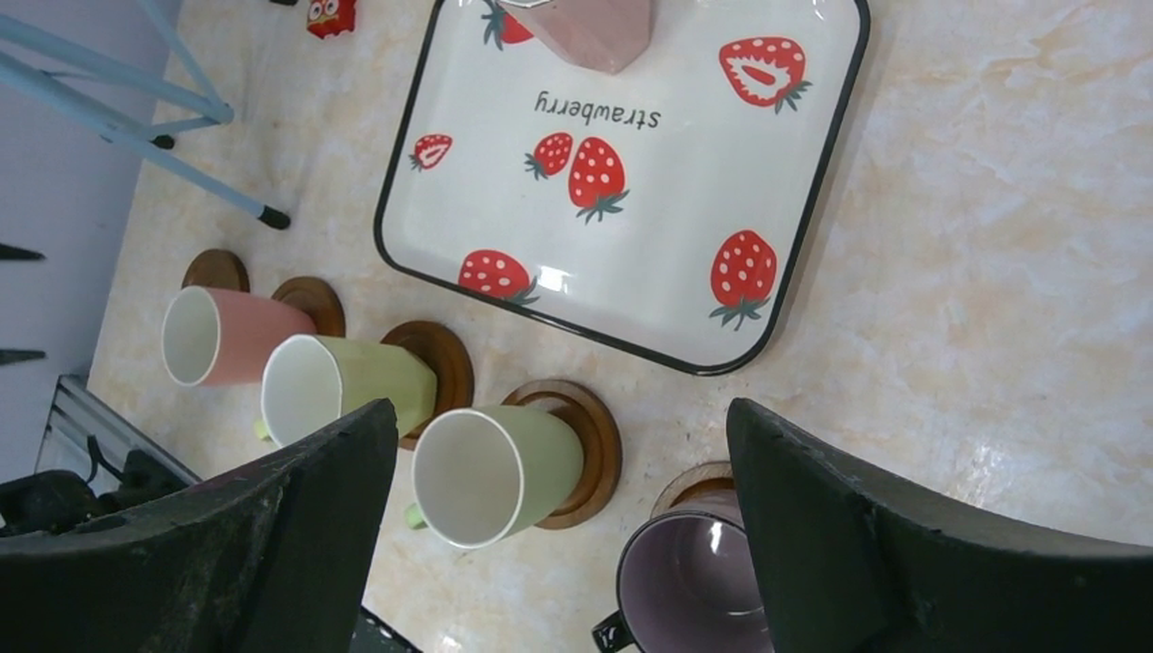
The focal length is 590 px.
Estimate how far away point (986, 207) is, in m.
0.331
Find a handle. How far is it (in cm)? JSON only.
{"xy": [418, 516], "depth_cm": 37.0}
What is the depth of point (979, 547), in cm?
6.1
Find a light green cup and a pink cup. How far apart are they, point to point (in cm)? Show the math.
Light green cup: at (325, 373), depth ~ 42.4 cm
Pink cup: at (226, 325), depth ~ 46.5 cm
Difference in the image plane ~ 10.3 cm
Depth difference = 46.5 - 42.4 = 4.1 cm
Total distance = sqrt(difference in the image plane**2 + depth difference**2) = sqrt(10.3**2 + 4.1**2) = 11.1 cm
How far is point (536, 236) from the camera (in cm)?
46.2
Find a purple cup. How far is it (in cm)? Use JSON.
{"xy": [690, 604], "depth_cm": 36.3}
